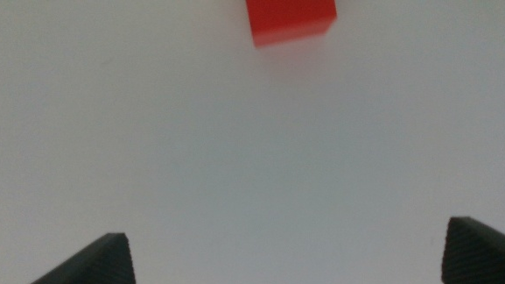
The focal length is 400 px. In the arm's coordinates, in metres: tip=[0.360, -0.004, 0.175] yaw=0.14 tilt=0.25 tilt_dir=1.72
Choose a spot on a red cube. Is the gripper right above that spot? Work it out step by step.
Red cube: pixel (290, 20)
Where the gripper would land: (278, 166)
Error right in the picture ≈ 0.010 m
Error up in the picture ≈ 0.092 m
Picture right, in the arm's axes = (cos(yaw), sin(yaw)) = (cos(0.14), sin(0.14)) = (0.990, 0.140)
Picture up, in the arm's axes = (-sin(yaw), cos(yaw)) = (-0.140, 0.990)
Move = error right * picture right + error up * picture up = 0.010 * (0.990, 0.140) + 0.092 * (-0.140, 0.990) = (-0.003, 0.092) m
Target = tip + move = (0.360, -0.004) + (-0.003, 0.092) = (0.357, 0.088) m
Distance to move = sqrt((-0.003)^2 + 0.092^2) = 0.092 m
Lined up (within 0.02 m)? 0.092 >= 0.02, so no
